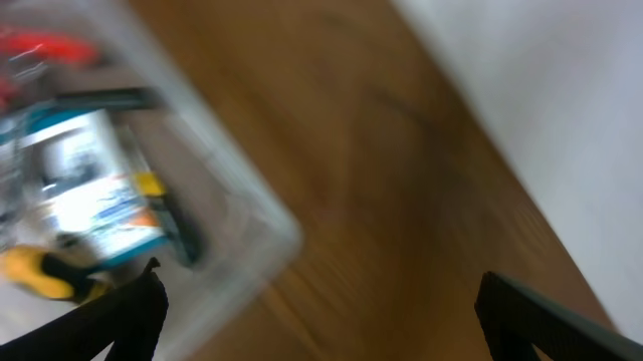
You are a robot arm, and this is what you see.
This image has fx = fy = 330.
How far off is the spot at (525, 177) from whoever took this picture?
About 16.9 inches.
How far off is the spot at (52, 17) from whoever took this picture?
About 10.9 inches.
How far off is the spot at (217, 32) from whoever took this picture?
About 12.5 inches.
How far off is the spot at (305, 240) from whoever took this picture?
About 13.6 inches.
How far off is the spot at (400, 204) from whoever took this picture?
About 15.0 inches.
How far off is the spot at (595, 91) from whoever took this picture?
About 11.4 inches.
